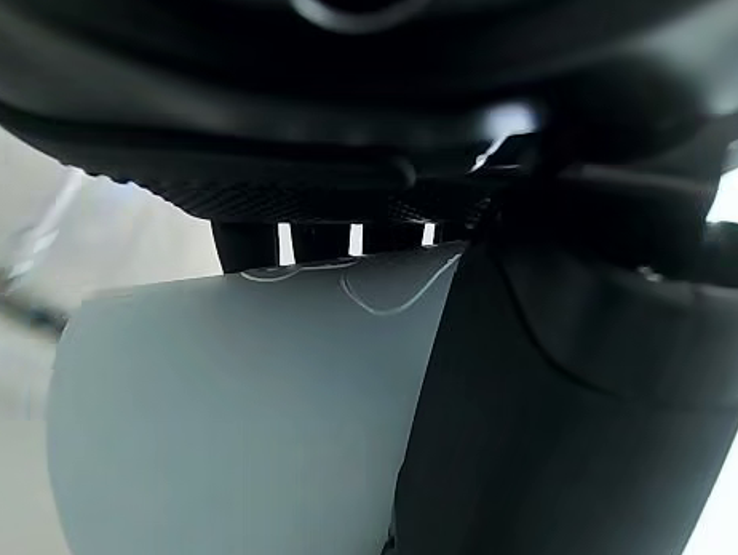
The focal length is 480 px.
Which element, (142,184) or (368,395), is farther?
(368,395)

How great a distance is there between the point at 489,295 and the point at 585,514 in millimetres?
33

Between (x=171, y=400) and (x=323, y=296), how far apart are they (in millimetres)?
35

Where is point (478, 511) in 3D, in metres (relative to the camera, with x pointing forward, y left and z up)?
(0.071, -0.017, -0.036)

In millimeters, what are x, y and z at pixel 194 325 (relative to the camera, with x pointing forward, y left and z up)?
(94, 34, -10)

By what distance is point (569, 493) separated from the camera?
0.065 meters

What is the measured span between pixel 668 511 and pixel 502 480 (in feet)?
0.074

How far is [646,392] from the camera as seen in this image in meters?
0.061

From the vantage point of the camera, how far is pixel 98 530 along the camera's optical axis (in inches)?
3.43

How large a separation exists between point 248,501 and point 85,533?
0.101 ft

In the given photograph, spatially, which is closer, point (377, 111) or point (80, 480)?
point (377, 111)

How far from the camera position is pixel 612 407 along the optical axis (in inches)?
2.43

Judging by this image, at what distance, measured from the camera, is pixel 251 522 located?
0.089 meters

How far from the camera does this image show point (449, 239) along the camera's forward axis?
102 millimetres

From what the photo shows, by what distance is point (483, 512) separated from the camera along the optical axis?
71mm

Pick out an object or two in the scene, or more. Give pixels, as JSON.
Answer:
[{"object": "pale cup", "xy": [242, 445]}]

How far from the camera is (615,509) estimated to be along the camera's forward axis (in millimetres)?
65
